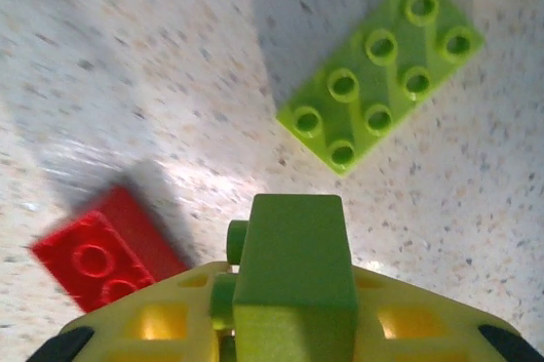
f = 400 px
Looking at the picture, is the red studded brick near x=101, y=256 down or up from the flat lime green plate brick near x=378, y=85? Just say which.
Down
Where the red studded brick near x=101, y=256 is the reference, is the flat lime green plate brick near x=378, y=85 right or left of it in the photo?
Right
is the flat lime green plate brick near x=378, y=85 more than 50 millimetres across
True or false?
False
